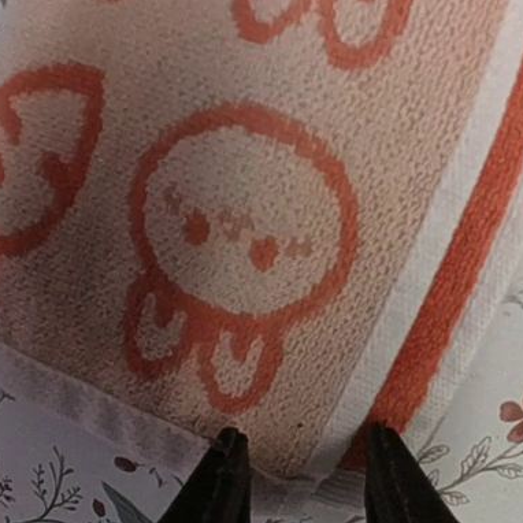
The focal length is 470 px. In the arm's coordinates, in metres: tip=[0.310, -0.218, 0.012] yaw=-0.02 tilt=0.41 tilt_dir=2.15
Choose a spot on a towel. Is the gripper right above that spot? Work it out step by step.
Towel: at (275, 115)
Where the gripper would land: (310, 443)
Offset right in the picture ≈ -0.006 m
Offset up in the picture ≈ 0.071 m
Picture right, in the arm's axes = (cos(yaw), sin(yaw)) = (cos(-0.02), sin(-0.02)) = (1.000, -0.020)
Picture up, in the arm's axes = (-sin(yaw), cos(yaw)) = (0.020, 1.000)
Move = offset right * picture right + offset up * picture up = -0.006 * (1.000, -0.020) + 0.071 * (0.020, 1.000) = (-0.005, 0.071) m
New position = tip + move = (0.310, -0.218) + (-0.005, 0.071) = (0.305, -0.147) m
Length of the move = sqrt((-0.005)^2 + 0.071^2) = 0.071 m
Lined up (within 0.02 m)? 0.071 >= 0.02, so no
